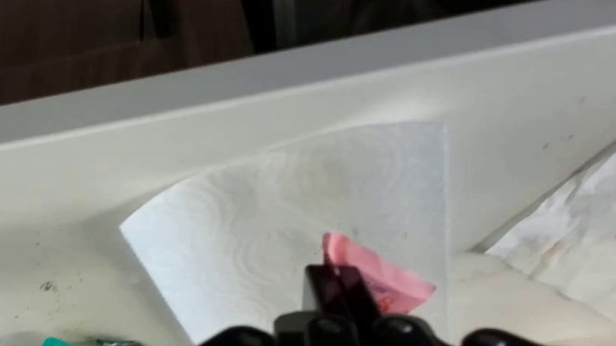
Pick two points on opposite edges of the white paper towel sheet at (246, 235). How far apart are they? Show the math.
Actual span ~ 18.4 cm
Edge pixels: (126, 240), (445, 228)
Apparent span = sqrt((445 - 126)**2 + (240 - 228)**2) = 319 px
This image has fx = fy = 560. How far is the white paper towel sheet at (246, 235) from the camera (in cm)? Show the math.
Depth = focal length * actual span / apparent span = 560 * 18.4 / 319 = 32.3 cm
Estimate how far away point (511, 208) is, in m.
0.34
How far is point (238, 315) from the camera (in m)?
0.39
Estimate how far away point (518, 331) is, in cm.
44.2
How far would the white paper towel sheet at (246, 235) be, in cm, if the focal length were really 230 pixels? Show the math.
Depth = focal length * actual span / apparent span = 230 * 18.4 / 319 = 13.3 cm
